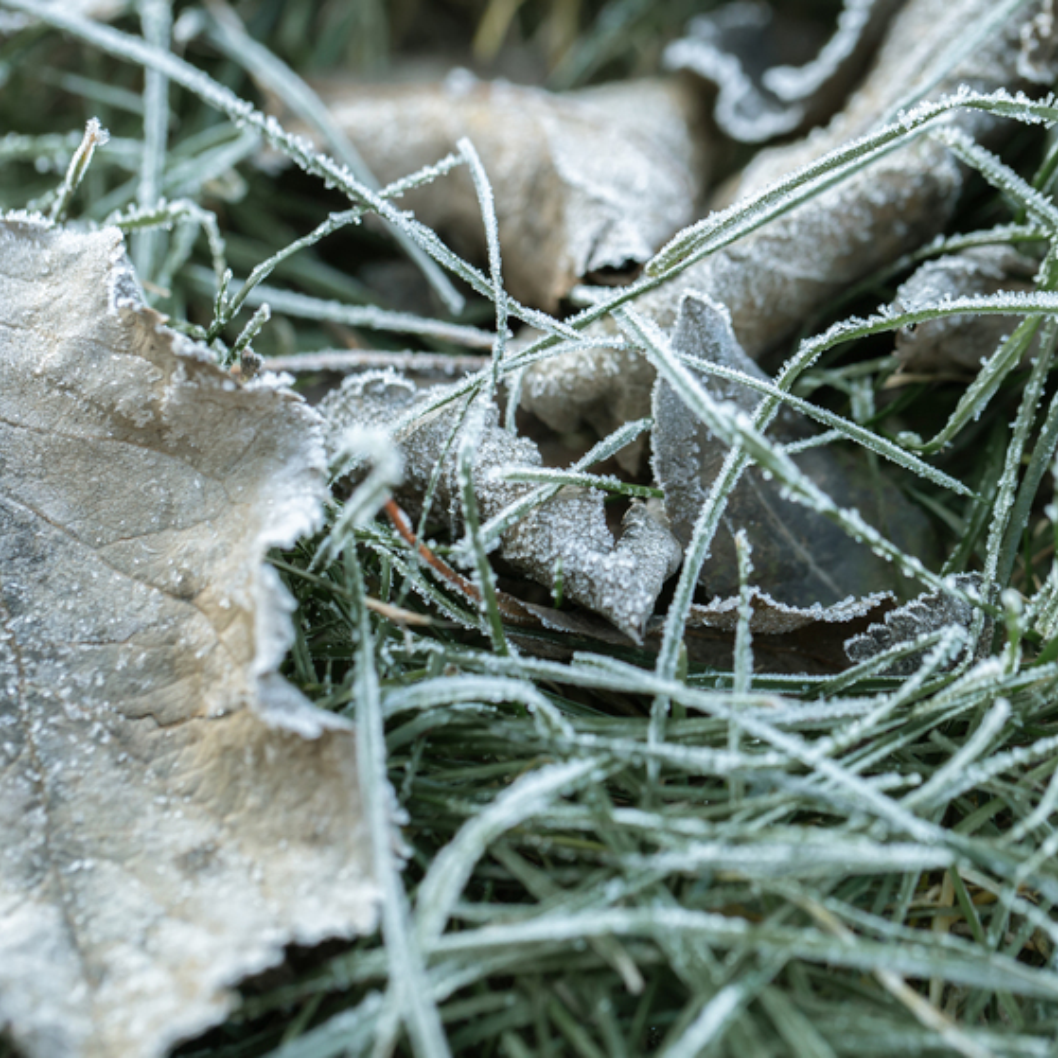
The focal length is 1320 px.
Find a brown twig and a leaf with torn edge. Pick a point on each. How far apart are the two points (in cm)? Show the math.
Brown twig: pixel (453, 574), depth ≈ 13.0 cm
Leaf with torn edge: pixel (540, 167), depth ≈ 18.1 cm
Gap across the image ≈ 5.5 cm
Depth gap = 18.1 − 13.0 = 5.1 cm
Distance = √(gap across the image² + depth gap²) = √(5.5² + 5.1²) = 7.5 cm
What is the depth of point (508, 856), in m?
0.116
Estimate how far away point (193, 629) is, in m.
0.122
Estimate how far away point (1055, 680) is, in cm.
12.3
